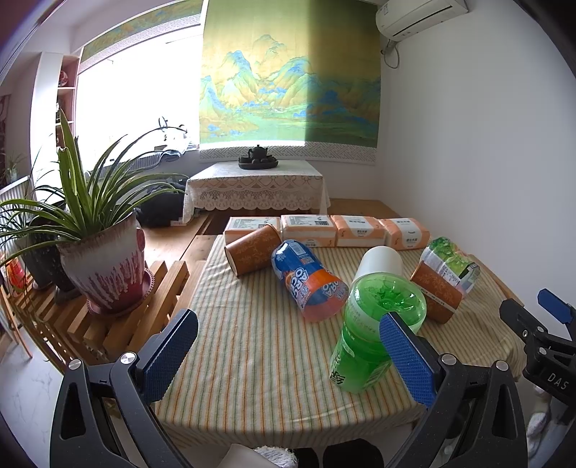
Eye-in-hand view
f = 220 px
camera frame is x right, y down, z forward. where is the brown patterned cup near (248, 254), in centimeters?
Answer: (-6.4, 1.4, 34.6)
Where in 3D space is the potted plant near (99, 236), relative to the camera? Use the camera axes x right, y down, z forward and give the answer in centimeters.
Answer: (-24.9, -1.2, 21.0)
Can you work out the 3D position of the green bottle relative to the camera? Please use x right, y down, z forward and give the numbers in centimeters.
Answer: (6.0, 9.6, 16.2)
